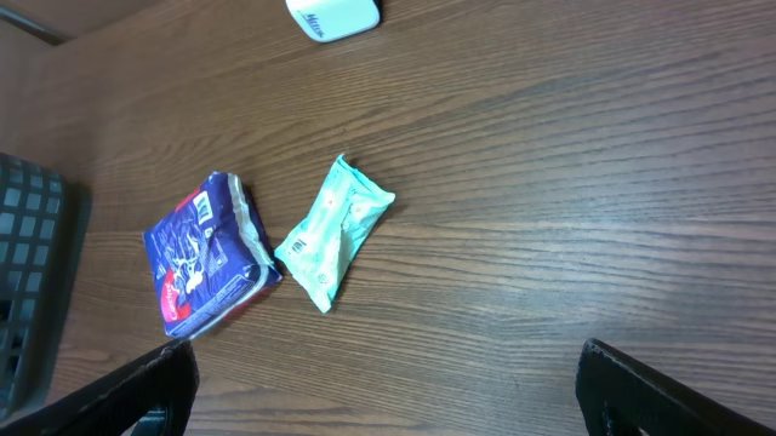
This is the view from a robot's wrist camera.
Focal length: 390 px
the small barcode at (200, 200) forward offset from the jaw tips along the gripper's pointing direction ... 294mm
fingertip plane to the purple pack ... 251mm
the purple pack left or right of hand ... Left
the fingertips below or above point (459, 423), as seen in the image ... Above
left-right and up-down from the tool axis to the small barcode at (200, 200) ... Left 188mm, down 79mm
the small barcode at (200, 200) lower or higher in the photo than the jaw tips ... Higher
